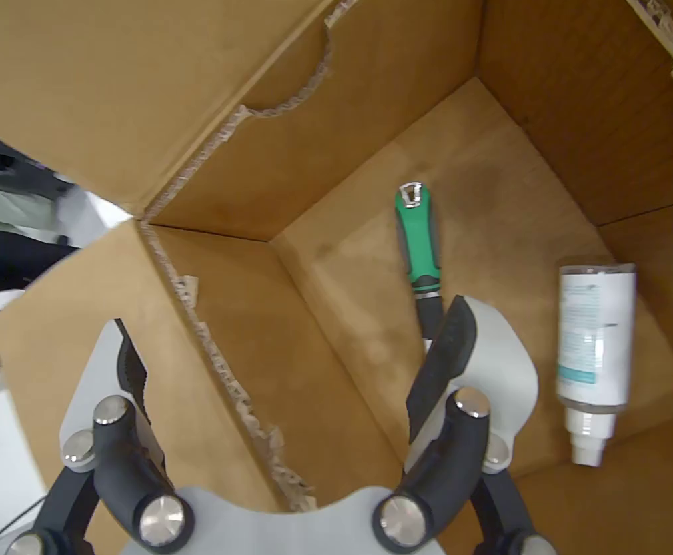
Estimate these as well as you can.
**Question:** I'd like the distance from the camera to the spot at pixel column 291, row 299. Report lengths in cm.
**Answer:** 29.0 cm, roughly.

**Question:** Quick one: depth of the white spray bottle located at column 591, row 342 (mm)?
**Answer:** That's 210 mm.

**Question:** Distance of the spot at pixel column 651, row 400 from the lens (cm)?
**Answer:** 23.1 cm or so.

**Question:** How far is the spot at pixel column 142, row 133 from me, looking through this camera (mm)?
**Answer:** Somewhere near 150 mm.

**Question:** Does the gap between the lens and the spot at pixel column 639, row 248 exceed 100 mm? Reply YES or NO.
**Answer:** YES

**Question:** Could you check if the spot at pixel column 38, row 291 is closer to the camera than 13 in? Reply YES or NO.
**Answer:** YES

